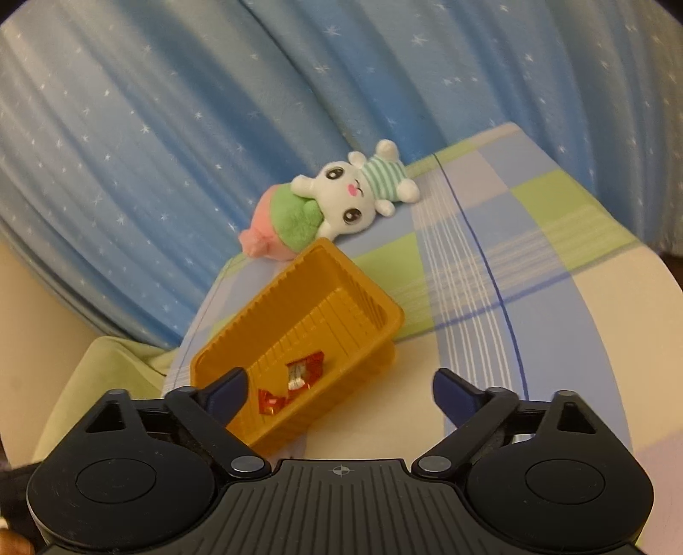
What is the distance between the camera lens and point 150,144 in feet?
2.162

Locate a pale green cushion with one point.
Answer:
[106,371]

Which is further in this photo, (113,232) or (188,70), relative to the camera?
(113,232)

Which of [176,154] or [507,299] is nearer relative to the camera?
[507,299]

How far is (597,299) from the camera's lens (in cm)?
21.4

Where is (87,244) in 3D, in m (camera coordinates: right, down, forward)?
(-0.997, -0.202, 0.953)

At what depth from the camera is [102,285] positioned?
110.8 cm

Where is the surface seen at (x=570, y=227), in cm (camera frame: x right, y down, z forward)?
(24.9, -7.4, 27.4)

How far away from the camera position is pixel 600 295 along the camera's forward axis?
0.214 metres

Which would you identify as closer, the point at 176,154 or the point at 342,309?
the point at 342,309

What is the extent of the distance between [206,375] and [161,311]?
94.6 centimetres

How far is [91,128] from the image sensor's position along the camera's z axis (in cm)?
61.0

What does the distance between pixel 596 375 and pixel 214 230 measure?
36.01 inches

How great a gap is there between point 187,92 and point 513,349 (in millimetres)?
796

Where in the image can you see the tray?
(384, 305)

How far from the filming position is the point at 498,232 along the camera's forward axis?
0.339 m

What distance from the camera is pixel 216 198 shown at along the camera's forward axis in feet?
2.565

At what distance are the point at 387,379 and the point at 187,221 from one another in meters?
0.792

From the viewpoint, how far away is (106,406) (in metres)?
0.067
